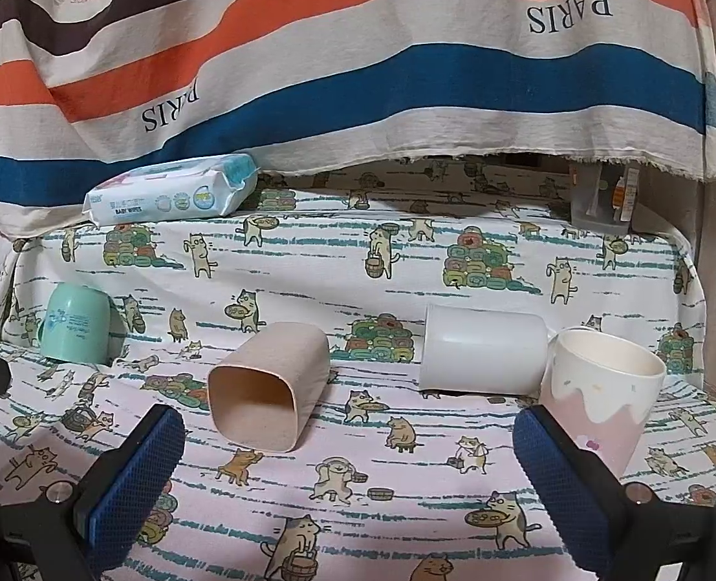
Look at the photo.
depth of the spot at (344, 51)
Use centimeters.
36.7 centimeters
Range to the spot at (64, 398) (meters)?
0.292 meters
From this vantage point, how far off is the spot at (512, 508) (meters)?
0.204 meters
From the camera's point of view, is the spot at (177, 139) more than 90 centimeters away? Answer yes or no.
No
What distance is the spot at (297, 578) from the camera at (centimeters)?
15.9 centimeters
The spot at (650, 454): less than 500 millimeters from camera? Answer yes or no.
Yes
